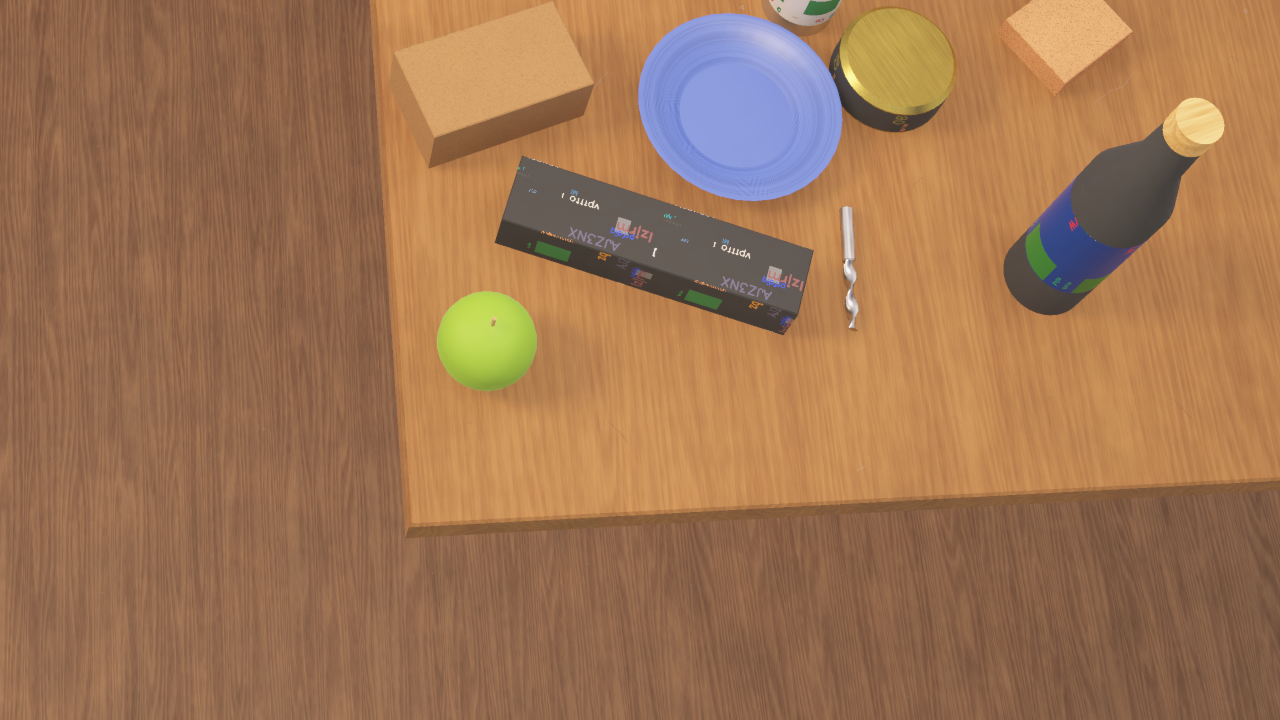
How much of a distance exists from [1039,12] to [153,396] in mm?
1139

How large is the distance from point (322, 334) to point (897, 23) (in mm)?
1016

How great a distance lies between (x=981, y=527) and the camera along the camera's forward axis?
2210mm

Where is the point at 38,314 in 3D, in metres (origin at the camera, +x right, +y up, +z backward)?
(-0.669, 0.051, -2.080)

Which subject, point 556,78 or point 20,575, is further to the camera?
point 20,575

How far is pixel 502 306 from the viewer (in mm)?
1149

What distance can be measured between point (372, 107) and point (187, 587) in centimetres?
62.0

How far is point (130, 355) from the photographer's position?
2.084 m

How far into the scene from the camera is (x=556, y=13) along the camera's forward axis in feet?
4.060

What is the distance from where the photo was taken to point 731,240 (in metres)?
1.214

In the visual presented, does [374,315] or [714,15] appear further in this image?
[374,315]

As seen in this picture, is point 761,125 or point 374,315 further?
point 374,315

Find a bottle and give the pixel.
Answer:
(1108, 212)

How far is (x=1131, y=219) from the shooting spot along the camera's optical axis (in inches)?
45.19

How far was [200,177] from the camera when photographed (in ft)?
7.130

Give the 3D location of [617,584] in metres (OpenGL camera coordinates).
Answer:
(-0.025, -0.252, -2.100)

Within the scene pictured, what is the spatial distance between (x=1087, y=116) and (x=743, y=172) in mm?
268

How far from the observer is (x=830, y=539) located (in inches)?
85.36
